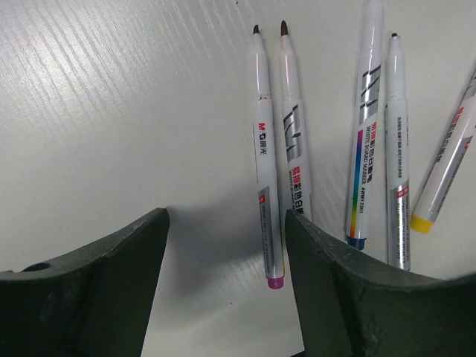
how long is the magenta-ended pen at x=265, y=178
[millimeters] about 133 mm
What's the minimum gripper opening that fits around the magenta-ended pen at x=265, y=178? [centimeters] about 1.0 cm
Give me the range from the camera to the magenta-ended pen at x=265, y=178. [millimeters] about 148 mm
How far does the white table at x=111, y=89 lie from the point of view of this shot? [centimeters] about 13.5 cm
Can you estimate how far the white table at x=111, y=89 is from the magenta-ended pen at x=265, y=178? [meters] about 0.085 m
